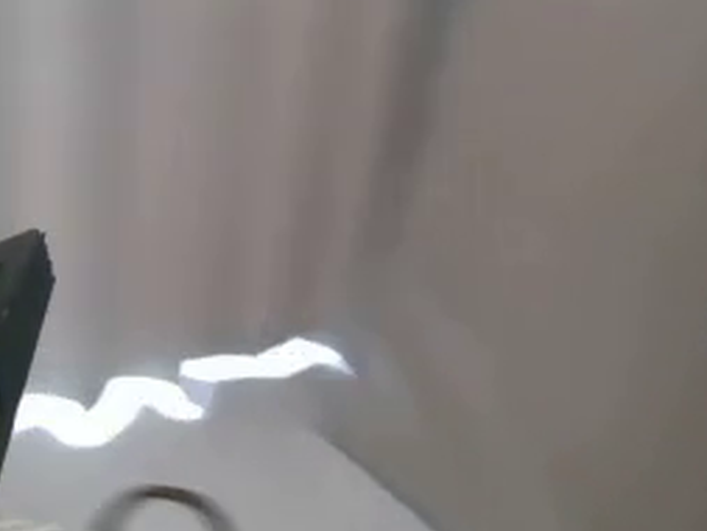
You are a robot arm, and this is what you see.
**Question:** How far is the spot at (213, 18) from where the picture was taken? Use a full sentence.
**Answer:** The spot at (213, 18) appears at a camera distance of 59.0in.

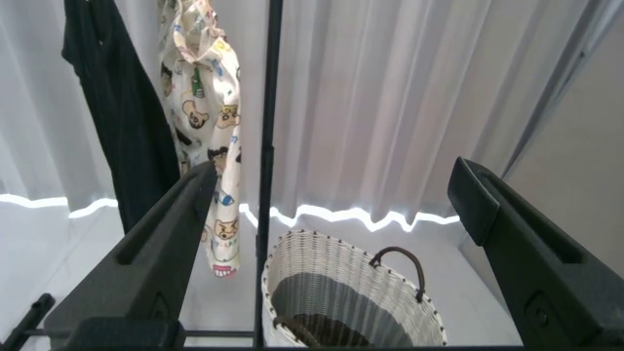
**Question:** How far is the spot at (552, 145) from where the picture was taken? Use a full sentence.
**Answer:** The spot at (552, 145) appears at a camera distance of 46.9in.

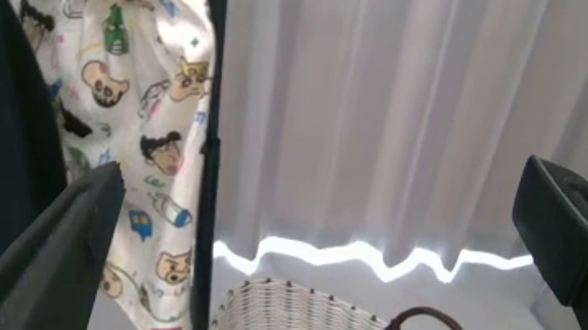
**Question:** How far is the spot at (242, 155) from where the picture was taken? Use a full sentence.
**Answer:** The spot at (242, 155) appears at a camera distance of 58.6in.

